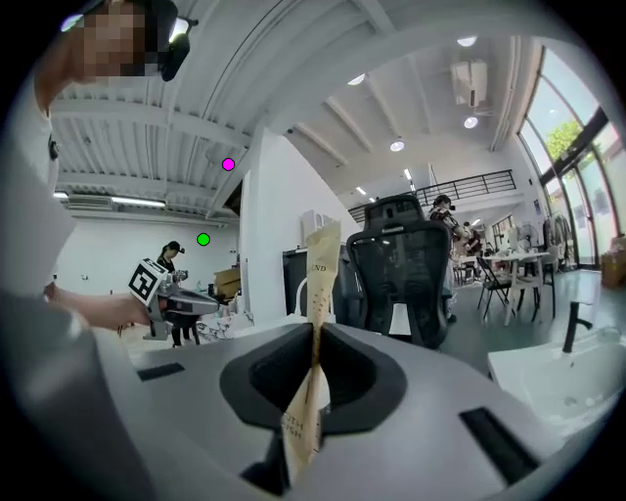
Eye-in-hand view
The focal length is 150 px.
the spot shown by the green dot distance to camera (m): 3.60
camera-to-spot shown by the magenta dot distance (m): 2.01
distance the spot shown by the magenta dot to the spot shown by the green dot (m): 2.60
